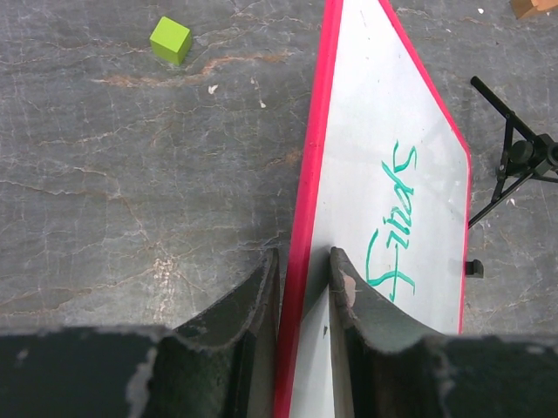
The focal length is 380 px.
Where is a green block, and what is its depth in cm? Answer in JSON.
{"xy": [171, 38], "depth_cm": 31.8}
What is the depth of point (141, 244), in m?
0.313
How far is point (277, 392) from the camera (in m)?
0.053
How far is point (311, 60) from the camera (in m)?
0.374
